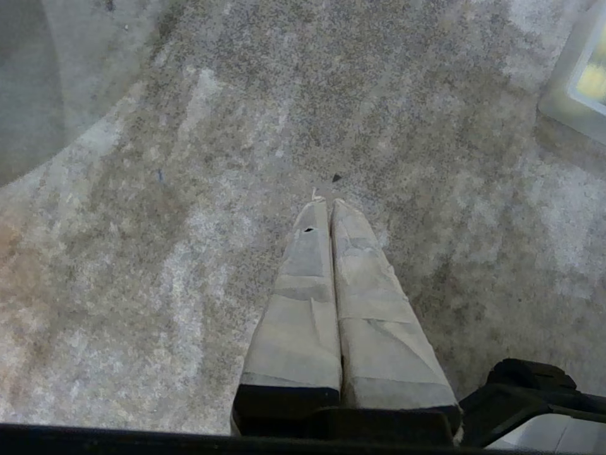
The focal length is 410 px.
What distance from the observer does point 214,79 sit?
0.584 m

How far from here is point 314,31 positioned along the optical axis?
59.8 cm

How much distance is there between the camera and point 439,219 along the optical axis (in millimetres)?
595

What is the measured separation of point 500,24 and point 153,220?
58.6 centimetres

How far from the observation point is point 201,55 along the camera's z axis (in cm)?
58.5

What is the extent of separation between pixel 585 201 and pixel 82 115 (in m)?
0.741

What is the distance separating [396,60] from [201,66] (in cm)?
28.5

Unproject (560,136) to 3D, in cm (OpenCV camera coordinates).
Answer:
(38.1, -13.5, 61.6)

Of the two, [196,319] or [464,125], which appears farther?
[464,125]

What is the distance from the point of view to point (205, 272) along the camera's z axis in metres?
0.567

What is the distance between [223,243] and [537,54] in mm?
544

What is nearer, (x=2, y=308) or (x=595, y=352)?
(x=2, y=308)

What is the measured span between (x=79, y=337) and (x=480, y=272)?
574 mm

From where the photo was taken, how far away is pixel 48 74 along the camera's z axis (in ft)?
1.864

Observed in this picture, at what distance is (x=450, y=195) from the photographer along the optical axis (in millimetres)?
598

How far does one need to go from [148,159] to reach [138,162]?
0.57 inches

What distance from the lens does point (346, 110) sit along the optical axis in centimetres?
59.5

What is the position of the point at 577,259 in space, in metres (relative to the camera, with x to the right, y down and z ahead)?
(0.402, 0.047, 0.606)

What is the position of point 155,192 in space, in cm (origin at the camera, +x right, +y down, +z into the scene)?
(-20.8, -4.9, 56.9)

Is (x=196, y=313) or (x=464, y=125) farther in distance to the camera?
(x=464, y=125)

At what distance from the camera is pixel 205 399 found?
556 mm
